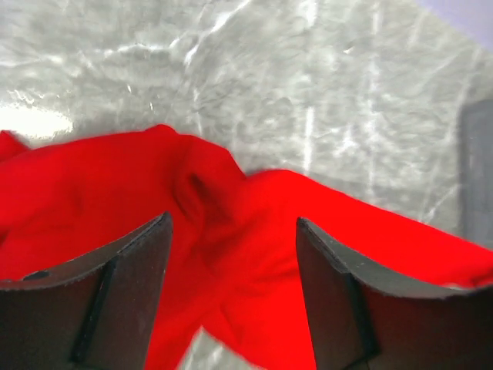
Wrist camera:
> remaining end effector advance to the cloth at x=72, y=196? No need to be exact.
2 inches
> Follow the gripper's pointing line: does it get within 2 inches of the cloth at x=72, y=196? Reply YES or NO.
NO
